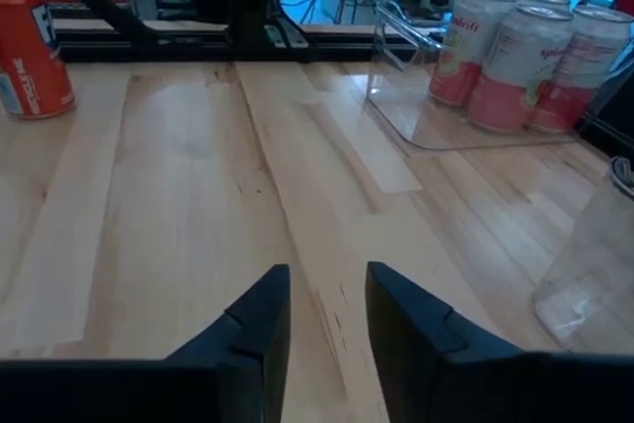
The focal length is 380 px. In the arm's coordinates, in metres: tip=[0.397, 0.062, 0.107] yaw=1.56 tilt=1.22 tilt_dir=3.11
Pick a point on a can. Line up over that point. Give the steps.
Can: at (9, 24)
Where the gripper would land: below the image
Offset right in the image ≈ -0.244 m
Offset up in the image ≈ 0.279 m
Image right, in the arm's axes = (cos(yaw), sin(yaw)) = (cos(1.56), sin(1.56)) = (0.011, 1.000)
Image up, in the arm's axes = (-sin(yaw), cos(yaw)) = (-1.000, 0.011)
Move = offset right × image right + offset up × image up = -0.244 × (0.011, 1.000) + 0.279 × (-1.000, 0.011) = (-0.282, -0.241) m
Goal = tip + move = (0.397, 0.062) + (-0.282, -0.241) = (0.115, -0.179) m
Length of the move = √((-0.282)² + (-0.241)²) = 0.371 m
Lined up to begin with (within 0.02 m)? 0.371 ≥ 0.02, so no
